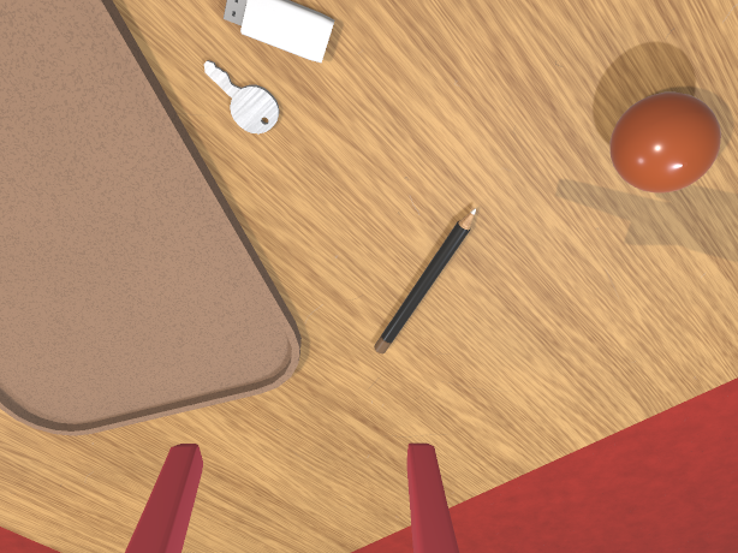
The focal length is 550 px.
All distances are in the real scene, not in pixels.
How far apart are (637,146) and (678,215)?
8.8 centimetres

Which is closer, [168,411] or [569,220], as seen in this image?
[569,220]

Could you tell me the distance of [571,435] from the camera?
17.33 inches

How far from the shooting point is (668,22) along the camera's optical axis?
10.19 inches

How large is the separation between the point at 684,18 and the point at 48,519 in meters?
0.636

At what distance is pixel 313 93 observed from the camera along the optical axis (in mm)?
282

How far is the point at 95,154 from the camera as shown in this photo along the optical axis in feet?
0.986

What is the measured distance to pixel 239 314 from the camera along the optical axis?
367 millimetres

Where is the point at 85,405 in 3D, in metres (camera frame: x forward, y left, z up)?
(0.425, 0.217, -0.099)

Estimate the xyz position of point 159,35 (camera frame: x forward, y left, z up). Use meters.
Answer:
(0.266, 0.101, 0.116)

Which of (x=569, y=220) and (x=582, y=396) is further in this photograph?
(x=582, y=396)

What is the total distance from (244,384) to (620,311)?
26.6 cm

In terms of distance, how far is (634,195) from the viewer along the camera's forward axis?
1.026 feet

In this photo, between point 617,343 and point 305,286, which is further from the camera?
point 617,343

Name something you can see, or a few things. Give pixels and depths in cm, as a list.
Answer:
- key [247, 101]: 28.2 cm
- plug [279, 22]: 25.5 cm
- pen [424, 281]: 34.1 cm
- tray [107, 232]: 33.1 cm
- ball [665, 142]: 24.8 cm

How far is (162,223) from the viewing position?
32.6 centimetres

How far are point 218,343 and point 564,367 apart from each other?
24.4 cm

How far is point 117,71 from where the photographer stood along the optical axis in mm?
274
